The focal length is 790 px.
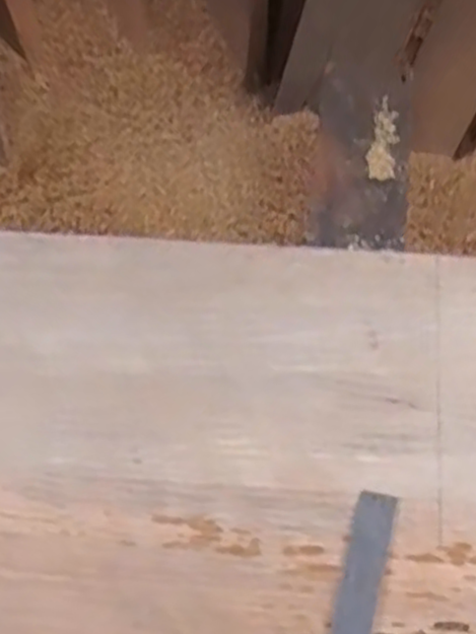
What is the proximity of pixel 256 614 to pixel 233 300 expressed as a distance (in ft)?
0.77

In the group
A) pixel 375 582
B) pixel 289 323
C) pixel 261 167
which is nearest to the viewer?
pixel 375 582

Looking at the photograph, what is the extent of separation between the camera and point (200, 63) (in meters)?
1.00

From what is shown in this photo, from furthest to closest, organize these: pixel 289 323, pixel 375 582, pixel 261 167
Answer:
pixel 261 167 > pixel 289 323 > pixel 375 582

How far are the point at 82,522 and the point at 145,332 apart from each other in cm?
14.9

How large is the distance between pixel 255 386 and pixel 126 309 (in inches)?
4.81

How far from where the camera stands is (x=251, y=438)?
58.9 cm

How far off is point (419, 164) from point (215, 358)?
50.2 cm

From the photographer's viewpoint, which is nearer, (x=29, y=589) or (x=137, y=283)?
(x=29, y=589)

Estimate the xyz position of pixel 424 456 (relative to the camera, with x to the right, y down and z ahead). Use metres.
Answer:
(0.137, 0.103, 0.571)

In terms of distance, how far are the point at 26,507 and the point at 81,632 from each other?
9.5cm

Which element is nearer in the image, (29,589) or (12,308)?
(29,589)

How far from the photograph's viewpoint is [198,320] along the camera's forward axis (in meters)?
0.63

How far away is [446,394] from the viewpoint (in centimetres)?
58.9

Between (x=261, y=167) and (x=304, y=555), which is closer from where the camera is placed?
(x=304, y=555)

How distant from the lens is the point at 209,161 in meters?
1.04

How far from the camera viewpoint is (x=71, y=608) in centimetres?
55.2

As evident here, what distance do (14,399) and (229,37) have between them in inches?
23.06

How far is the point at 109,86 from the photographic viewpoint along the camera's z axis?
1.01 m

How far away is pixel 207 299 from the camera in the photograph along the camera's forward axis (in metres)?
0.64

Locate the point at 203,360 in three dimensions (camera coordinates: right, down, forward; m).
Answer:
(-0.026, 0.034, 0.614)

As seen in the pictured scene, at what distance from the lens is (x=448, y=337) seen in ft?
1.99

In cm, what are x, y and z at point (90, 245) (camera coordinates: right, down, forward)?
(-12.4, -6.0, 67.6)
